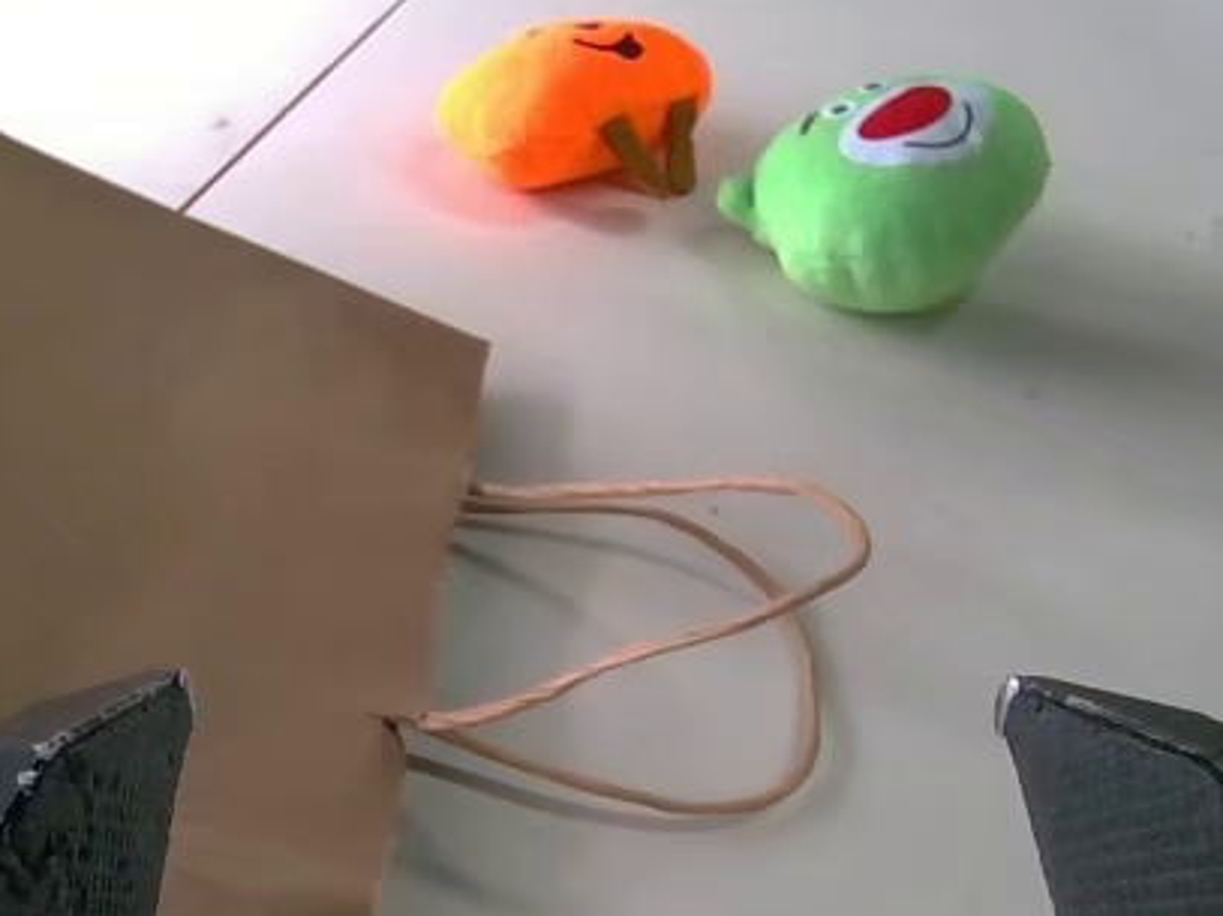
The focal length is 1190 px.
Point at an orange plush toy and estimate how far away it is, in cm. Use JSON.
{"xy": [581, 97], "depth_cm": 37.8}
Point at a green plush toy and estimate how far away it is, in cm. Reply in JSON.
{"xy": [887, 196], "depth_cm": 33.7}
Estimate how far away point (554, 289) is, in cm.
36.8
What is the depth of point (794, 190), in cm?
35.3
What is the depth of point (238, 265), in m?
0.309
